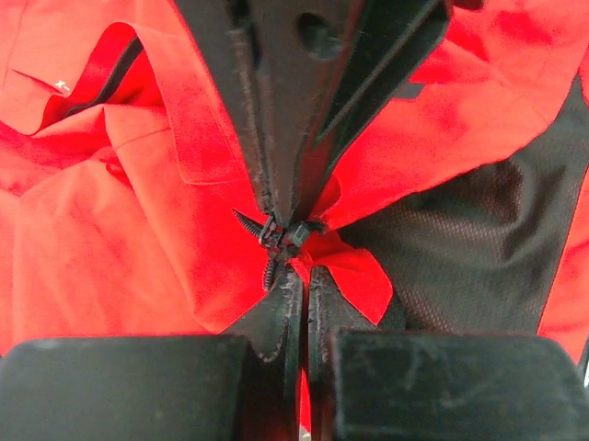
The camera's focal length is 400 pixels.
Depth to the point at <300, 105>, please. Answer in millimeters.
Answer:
About 82 mm
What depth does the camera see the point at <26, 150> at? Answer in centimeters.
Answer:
About 42.6 cm
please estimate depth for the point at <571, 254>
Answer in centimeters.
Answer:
About 24.0 cm
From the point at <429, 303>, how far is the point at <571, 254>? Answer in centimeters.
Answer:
About 9.5 cm
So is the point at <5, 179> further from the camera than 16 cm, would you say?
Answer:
Yes
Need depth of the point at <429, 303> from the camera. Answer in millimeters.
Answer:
About 245 mm
